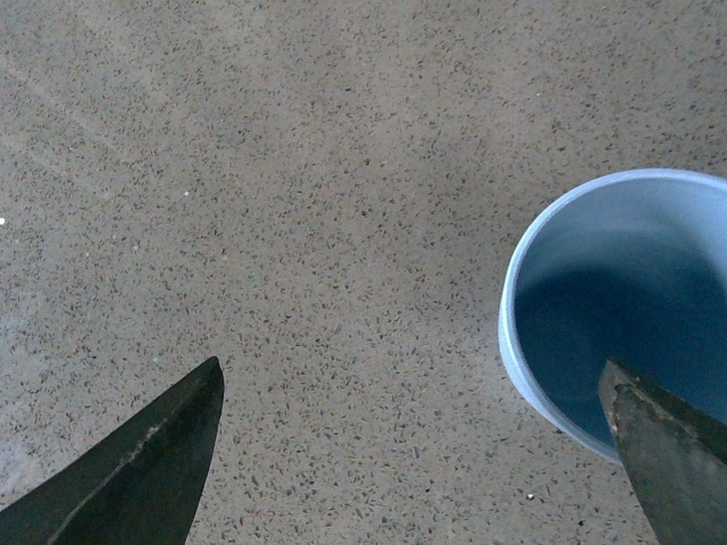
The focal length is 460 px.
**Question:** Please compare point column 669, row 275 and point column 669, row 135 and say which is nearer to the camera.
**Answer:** point column 669, row 275

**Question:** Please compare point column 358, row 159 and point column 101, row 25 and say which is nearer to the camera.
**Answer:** point column 358, row 159

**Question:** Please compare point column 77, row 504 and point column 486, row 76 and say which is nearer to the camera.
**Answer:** point column 77, row 504

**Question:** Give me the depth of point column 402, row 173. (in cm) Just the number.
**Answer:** 25.2

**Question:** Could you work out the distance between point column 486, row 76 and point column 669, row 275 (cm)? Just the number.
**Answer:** 16.0

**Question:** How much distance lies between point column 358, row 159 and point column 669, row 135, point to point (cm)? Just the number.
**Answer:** 16.2

